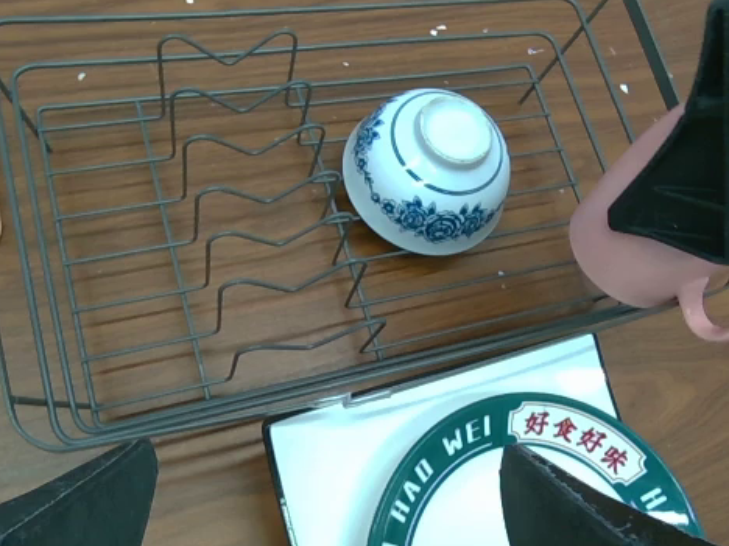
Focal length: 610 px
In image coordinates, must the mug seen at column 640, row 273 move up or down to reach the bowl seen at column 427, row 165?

Up

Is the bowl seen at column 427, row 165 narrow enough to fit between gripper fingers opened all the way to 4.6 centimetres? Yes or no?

No

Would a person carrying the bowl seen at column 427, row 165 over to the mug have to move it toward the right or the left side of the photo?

Right

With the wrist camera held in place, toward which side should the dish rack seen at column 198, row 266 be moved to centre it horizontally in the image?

Right

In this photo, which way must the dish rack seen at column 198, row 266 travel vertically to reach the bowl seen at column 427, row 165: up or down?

Up

